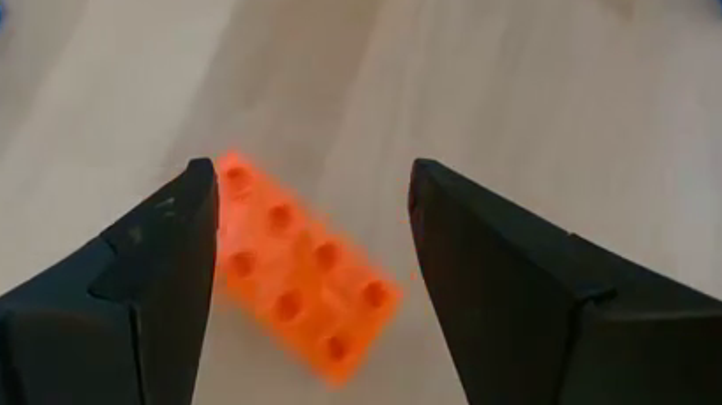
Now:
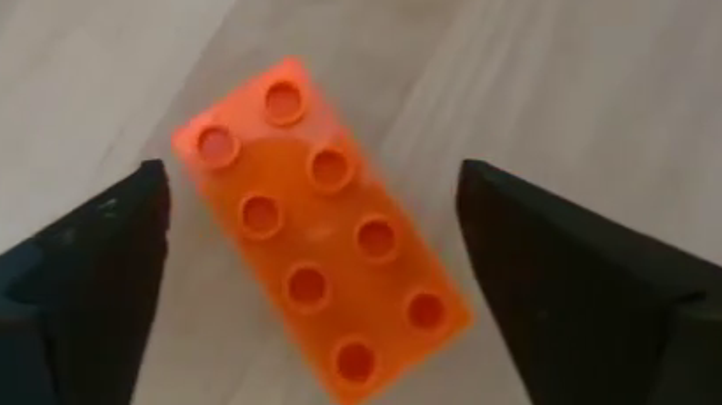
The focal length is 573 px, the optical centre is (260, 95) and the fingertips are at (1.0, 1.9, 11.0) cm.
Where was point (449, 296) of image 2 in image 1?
[388, 285]
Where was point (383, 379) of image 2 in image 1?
[356, 355]
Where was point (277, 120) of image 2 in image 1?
[236, 193]
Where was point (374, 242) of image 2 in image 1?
[328, 259]
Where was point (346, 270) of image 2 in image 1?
[312, 284]
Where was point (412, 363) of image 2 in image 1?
[373, 336]
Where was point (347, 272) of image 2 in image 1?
[314, 285]
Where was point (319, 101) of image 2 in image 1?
[264, 175]
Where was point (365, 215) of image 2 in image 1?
[317, 242]
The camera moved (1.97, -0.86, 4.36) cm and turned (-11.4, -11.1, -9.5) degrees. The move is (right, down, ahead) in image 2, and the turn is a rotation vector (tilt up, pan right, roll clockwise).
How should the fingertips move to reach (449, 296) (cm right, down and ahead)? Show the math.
Same point in image 1: (388, 285)
Lens distortion: small
With the camera's turn undone = (388, 285) rotated by (11.4, 11.1, 9.5) degrees = (477, 200)
Shift in y = 200 - 296 = -96 px
Pixels from centre = 200 - 95 = 105 px
Depth = (focal length × move down - pixels from centre × move ahead) / shift = (573 × (-0.86) - 105 × 4.36) / (-96) = (-492.78 - 457.8) / (-96) = -950.58 / (-96) = 9.9 cm
Right of the camera = (x - centre x) × depth / focal length = (449 - 260) × 9.9 / 573 = 3.3 cm
Down from the camera = (y - centre y) × depth / focal length = (296 - 95) × 9.9 / 573 = 3.5 cm
Offset = (right, down, depth) - fingertips = (3.3, 3.5, 9.9) - (1.0, 1.9, 11.0) = (2.3, 1.6, -1.1) cm
Between the fingers? maybe
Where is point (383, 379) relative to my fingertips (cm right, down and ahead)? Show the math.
Same point in image 1: (356, 355)
Lens distortion: small
With the camera's turn undone = (356, 355) rotated by (11.4, 11.1, 9.5) degrees = (429, 256)
Shift in y = 256 - 379 = -123 px
Pixels from centre = 256 - 95 = 161 px
Depth = (focal length × move down - pixels from centre × move ahead) / shift = (573 × (-0.86) - 161 × 4.36) / (-123) = (-492.78 - 701.96) / (-123) = -1194.74 / (-123) = 9.7 cm
Right of the camera = (x - centre x) × depth / focal length = (383 - 260) × 9.7 / 573 = 2.1 cm
Down from the camera = (y - centre y) × depth / focal length = (379 - 95) × 9.7 / 573 = 4.8 cm
Offset = (right, down, depth) - fingertips = (2.1, 4.8, 9.7) - (1.0, 1.9, 11.0) = (1.1, 2.9, -1.3) cm
Between the fingers? no
